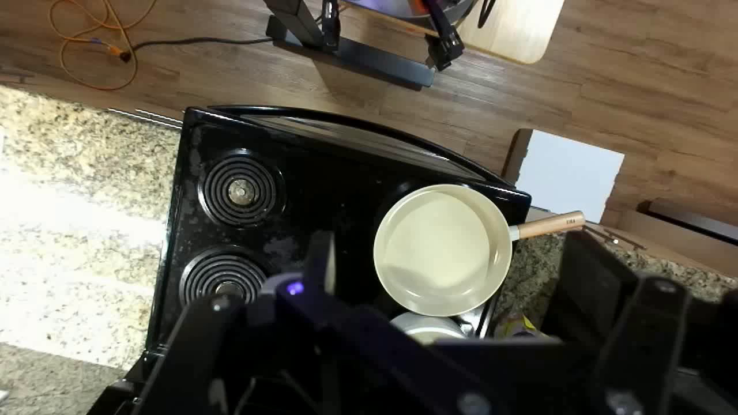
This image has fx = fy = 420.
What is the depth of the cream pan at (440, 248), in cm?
82.2
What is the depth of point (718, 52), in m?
2.03
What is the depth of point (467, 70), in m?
2.02
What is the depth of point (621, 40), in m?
2.01
